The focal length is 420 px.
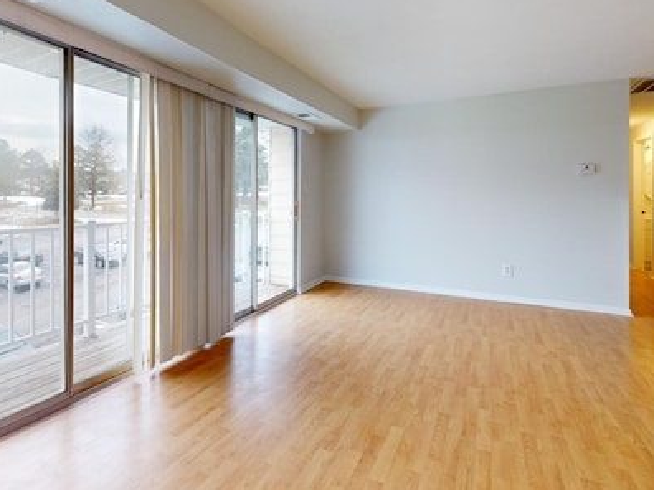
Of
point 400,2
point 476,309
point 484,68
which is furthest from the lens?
point 476,309

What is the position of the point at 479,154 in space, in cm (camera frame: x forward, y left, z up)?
(528, -183, 112)

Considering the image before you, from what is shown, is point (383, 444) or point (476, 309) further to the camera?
point (476, 309)

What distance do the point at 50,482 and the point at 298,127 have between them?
427cm

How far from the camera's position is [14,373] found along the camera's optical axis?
2510 millimetres

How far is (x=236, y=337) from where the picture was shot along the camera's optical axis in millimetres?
3666

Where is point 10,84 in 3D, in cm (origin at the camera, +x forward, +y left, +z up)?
(209, 174, 88)

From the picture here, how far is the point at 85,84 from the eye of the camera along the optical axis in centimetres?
255

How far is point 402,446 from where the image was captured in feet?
6.87

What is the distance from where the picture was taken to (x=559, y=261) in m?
5.03

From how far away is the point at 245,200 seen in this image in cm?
433

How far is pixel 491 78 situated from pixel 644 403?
10.6 feet

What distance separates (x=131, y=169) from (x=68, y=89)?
0.65m

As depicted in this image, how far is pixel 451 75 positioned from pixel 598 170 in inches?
77.5

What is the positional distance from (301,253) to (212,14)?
10.8ft

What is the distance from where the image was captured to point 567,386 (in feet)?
9.43

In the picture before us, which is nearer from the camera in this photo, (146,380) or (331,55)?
(146,380)

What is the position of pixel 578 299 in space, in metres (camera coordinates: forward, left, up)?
(4.98, -2.77, -0.60)

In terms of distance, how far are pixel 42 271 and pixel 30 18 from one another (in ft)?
5.33

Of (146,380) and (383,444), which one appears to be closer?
(383,444)

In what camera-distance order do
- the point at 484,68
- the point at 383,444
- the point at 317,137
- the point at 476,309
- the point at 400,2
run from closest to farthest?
the point at 383,444, the point at 400,2, the point at 484,68, the point at 476,309, the point at 317,137

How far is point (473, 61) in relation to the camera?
12.8 feet

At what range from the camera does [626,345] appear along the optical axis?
3.74 m
